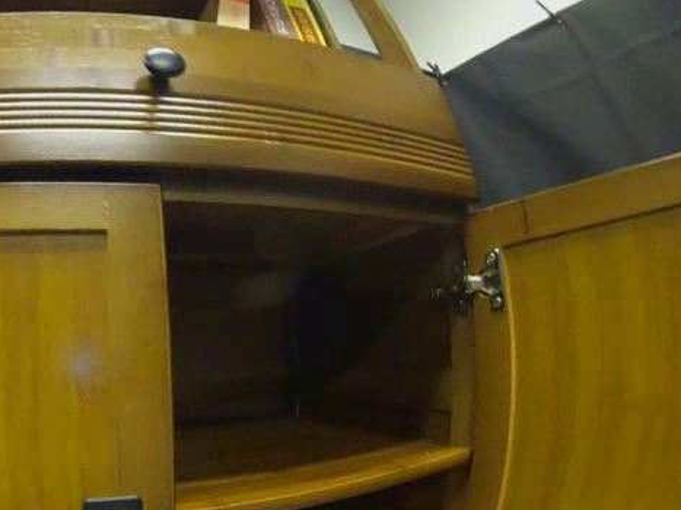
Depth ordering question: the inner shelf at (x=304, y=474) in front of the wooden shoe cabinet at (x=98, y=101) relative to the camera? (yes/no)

No.

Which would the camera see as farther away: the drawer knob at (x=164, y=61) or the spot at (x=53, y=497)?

drawer knob at (x=164, y=61)

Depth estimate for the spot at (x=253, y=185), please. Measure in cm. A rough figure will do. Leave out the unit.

28

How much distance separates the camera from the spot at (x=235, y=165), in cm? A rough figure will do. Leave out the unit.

27

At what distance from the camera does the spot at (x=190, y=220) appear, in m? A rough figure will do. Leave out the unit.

0.30

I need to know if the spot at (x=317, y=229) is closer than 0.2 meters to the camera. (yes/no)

No.

